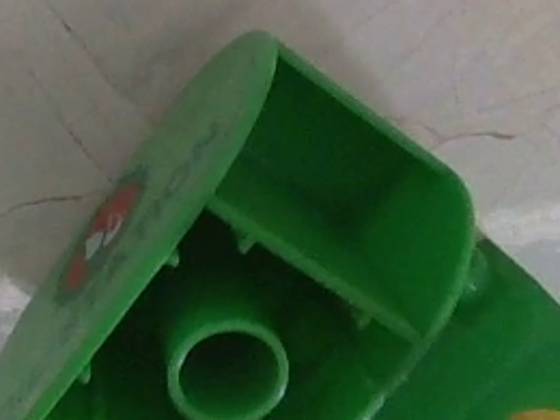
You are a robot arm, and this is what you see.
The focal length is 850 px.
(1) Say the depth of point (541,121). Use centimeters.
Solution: approx. 14 centimeters
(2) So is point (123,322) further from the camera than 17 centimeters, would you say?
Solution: no
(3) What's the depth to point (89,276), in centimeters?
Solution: approx. 10 centimeters
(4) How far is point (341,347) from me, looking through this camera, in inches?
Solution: approx. 4 inches
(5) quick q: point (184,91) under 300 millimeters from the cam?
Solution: yes
